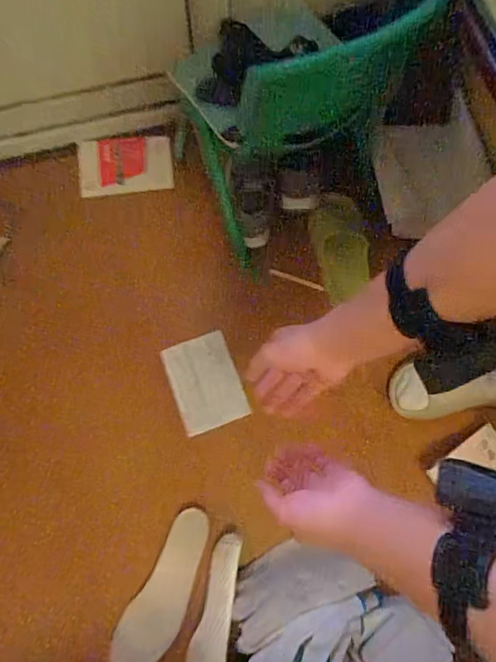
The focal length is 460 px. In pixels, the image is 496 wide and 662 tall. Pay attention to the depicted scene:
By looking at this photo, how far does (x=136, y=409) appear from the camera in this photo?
919 mm

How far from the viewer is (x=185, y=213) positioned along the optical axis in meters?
0.977

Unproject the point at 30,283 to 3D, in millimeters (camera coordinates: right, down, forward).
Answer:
(-474, -105, 993)

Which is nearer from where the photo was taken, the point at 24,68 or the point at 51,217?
the point at 24,68

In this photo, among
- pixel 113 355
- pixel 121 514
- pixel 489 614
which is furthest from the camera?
pixel 113 355

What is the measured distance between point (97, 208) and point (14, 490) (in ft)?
1.935

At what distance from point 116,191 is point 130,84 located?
0.731 ft

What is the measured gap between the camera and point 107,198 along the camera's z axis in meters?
1.014

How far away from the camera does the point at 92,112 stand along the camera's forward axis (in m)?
0.973

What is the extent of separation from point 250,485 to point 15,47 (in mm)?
924

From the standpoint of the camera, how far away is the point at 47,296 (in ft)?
3.288

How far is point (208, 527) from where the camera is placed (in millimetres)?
830

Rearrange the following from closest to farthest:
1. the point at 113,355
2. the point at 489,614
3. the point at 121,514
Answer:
the point at 489,614 → the point at 121,514 → the point at 113,355

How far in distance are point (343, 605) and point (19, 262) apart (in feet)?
2.950

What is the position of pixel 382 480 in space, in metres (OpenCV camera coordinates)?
(0.250, 0.276, 0.854)

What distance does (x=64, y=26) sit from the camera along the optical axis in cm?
81.8

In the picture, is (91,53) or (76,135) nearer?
(91,53)

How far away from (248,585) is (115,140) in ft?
3.065

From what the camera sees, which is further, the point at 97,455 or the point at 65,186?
the point at 65,186

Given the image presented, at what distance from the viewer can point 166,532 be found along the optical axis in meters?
0.830

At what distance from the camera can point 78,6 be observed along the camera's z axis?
78.7 centimetres

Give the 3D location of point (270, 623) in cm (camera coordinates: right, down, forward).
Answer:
(3.4, 44.7, 71.6)

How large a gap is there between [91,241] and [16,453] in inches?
18.40
